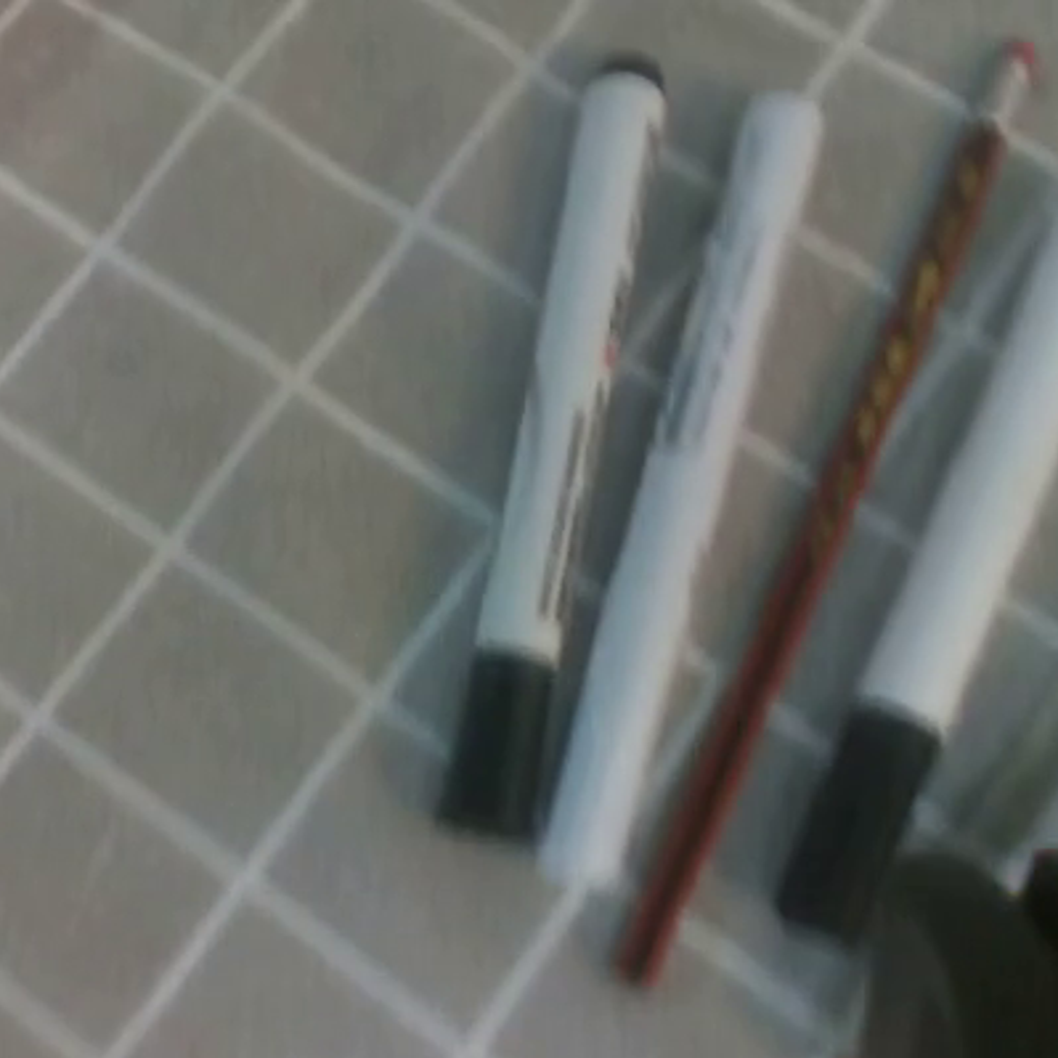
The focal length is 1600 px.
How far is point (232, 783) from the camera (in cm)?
28.1
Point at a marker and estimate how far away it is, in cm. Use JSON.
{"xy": [494, 775], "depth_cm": 26.9}
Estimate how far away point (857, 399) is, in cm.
29.2
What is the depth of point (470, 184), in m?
0.307
